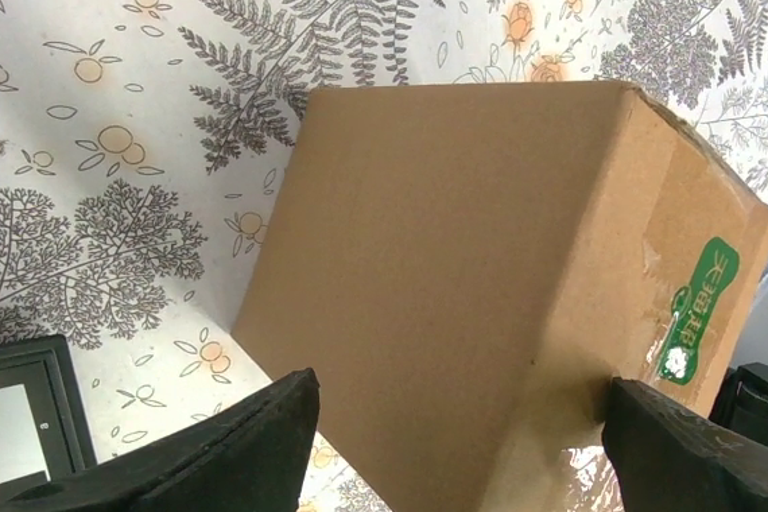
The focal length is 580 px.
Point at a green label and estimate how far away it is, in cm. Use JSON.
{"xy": [699, 306], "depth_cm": 16.5}
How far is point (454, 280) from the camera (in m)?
0.148
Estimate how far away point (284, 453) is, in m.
0.124
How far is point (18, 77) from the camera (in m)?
0.194
